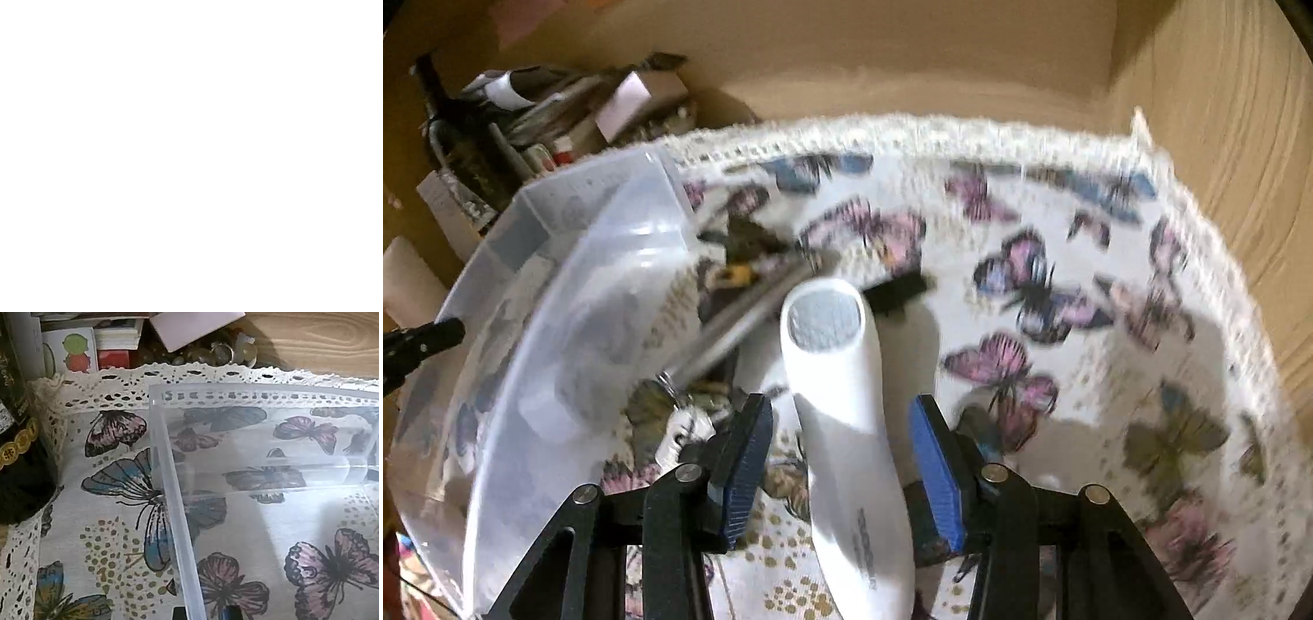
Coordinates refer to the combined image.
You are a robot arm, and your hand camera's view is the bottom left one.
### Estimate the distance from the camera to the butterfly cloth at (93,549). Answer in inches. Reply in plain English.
Looks like 8.1 inches.

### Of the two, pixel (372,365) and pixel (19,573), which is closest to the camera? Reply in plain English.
Pixel (19,573), by the look of it.

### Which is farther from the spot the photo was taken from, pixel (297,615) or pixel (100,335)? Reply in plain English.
Pixel (100,335) is more distant.

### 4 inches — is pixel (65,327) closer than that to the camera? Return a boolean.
false

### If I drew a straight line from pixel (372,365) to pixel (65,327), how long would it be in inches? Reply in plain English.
I'd say 14.4 inches.

